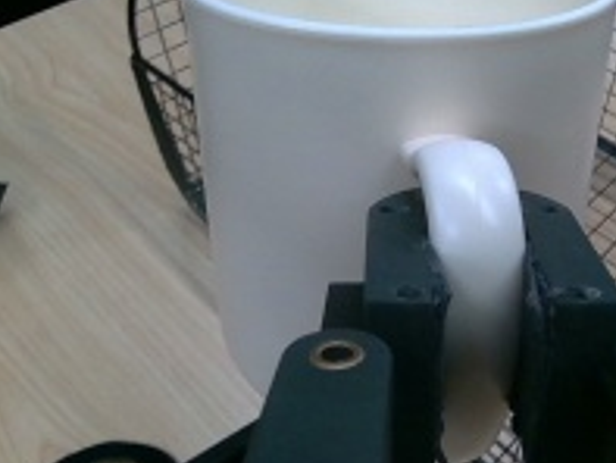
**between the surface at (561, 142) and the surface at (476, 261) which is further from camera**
The surface at (561, 142)

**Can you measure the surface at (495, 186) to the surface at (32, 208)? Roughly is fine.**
37 cm

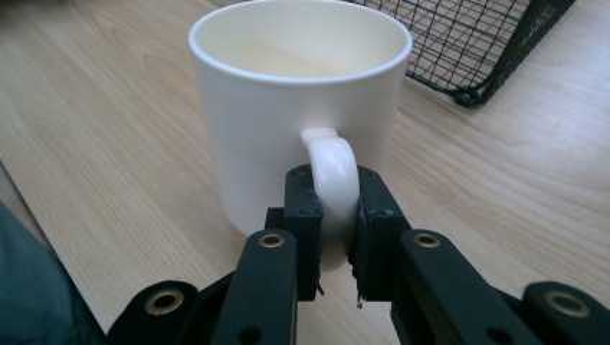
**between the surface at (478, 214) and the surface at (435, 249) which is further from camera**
The surface at (478, 214)

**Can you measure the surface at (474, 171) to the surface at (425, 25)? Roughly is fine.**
16 cm

